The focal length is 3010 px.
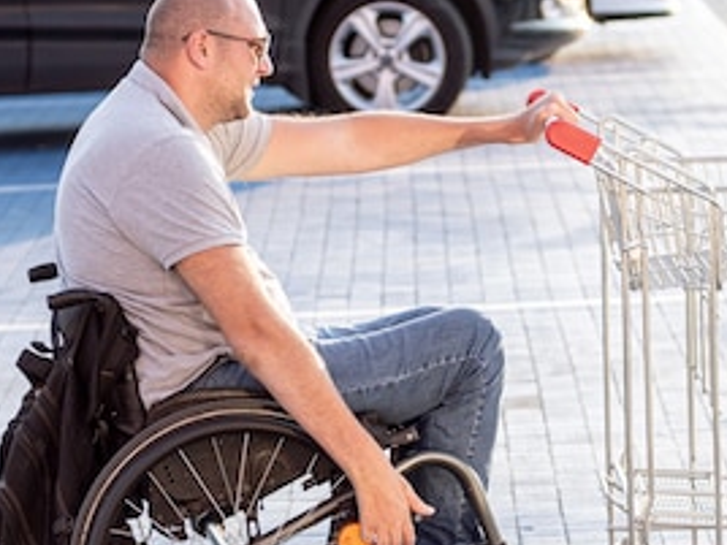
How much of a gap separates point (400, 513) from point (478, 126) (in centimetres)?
102

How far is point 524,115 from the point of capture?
6260mm

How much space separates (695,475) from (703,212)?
2.37 ft

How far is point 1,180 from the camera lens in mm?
13497

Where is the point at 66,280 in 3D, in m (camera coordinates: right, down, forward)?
(-0.60, 0.02, 6.07)

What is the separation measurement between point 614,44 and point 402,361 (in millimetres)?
11881

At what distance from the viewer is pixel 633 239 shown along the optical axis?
6.12 m

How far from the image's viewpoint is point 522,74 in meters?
16.7

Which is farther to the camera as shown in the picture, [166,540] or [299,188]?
[299,188]

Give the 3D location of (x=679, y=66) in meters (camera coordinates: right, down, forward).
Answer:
(1.72, -1.12, 16.40)

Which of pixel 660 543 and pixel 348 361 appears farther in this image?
pixel 660 543

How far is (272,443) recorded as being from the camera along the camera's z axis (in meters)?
5.89

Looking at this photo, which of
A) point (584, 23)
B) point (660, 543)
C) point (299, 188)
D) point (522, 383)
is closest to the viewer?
point (660, 543)

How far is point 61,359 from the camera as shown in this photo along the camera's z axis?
586 cm

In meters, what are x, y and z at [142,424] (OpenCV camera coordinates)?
(-0.44, 0.30, 5.92)

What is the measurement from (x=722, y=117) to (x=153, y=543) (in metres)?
8.41

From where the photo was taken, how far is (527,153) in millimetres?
13339

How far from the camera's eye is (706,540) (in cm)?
701

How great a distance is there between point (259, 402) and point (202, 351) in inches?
6.6

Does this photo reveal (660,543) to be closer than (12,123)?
Yes

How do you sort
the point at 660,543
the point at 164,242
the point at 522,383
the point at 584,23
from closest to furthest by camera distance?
the point at 164,242 → the point at 660,543 → the point at 522,383 → the point at 584,23

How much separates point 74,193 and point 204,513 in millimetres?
687

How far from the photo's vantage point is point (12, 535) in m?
5.85
